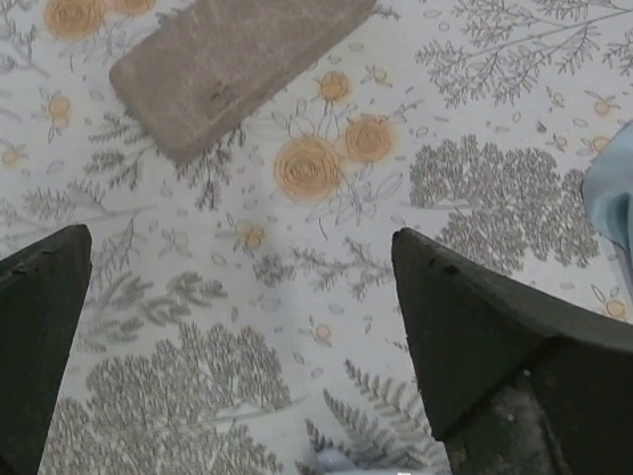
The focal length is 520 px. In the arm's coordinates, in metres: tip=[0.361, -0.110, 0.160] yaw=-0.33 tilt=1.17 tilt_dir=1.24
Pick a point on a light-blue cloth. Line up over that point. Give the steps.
Light-blue cloth: pixel (625, 184)
Where the gripper would land: (242, 287)
Error right in the picture ≈ 0.222 m
Error up in the picture ≈ 0.059 m
Picture right, in the arm's axes = (cos(yaw), sin(yaw)) = (cos(-0.33), sin(-0.33)) = (0.946, -0.324)
Picture up, in the arm's axes = (-sin(yaw), cos(yaw)) = (0.324, 0.946)
Move = error right × picture right + error up × picture up = 0.222 × (0.946, -0.324) + 0.059 × (0.324, 0.946) = (0.229, -0.016) m
Goal = tip + move = (0.361, -0.110) + (0.229, -0.016) = (0.590, -0.126) m
Distance to move = √(0.229² + (-0.016)²) = 0.230 m
Already lined up (within 0.02 m)? 0.230 ≥ 0.02, so no
